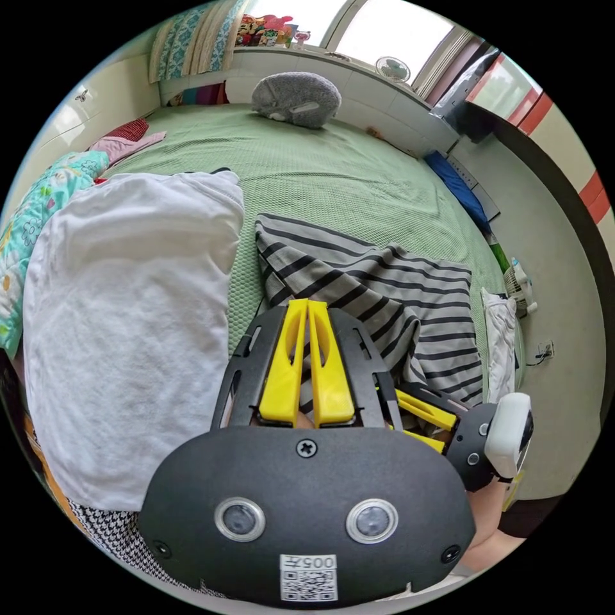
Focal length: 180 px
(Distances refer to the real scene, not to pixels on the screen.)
The Euclidean distance from the spot at pixel (209, 380) to the spot at pixel (340, 220) measures 42 cm.
Between the spot at pixel (458, 377) and the spot at pixel (356, 168), the lens is nearest to the spot at pixel (458, 377).
The camera depth at the spot at pixel (246, 195) is 35 cm.
The depth of the spot at pixel (340, 220) is 40 cm.
The z-distance from the camera to the spot at pixel (218, 295) is 16 cm.
The distance between the lens and the spot at pixel (238, 312) is 27 cm.
